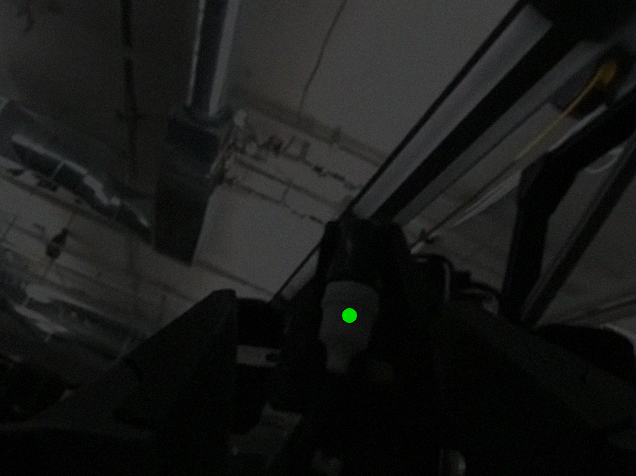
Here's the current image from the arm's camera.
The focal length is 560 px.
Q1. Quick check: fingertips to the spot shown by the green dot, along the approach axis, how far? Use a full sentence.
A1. Along where the gripper points, the separation between its tips and the spot shown by the green dot is 4.7 centimeters.

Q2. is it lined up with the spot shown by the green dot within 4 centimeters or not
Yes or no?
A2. yes

